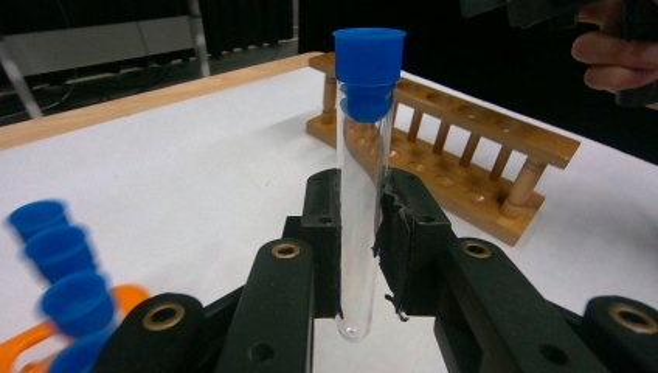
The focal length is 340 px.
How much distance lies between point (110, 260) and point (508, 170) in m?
0.37

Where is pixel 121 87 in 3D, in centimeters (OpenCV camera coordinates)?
(-112.3, -54.0, 181.5)

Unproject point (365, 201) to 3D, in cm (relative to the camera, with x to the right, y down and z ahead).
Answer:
(0.9, 0.3, 8.4)

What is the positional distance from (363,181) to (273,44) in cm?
271.3

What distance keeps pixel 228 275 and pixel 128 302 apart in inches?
3.03

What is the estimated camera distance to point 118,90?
1791 mm

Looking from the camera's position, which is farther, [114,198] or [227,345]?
[114,198]

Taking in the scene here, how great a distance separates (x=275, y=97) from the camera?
457mm

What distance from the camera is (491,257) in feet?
0.23

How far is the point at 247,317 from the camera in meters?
0.06

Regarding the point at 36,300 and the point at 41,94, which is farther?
the point at 41,94

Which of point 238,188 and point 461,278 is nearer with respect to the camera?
point 461,278

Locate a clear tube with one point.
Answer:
(357, 226)

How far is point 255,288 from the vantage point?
0.06 m

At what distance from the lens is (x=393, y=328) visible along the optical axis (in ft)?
0.69

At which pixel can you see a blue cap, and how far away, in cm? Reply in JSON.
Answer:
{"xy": [370, 66], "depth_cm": 6.7}

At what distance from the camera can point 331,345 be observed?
199mm

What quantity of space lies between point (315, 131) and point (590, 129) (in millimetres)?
816

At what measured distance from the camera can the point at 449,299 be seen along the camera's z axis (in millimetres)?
73
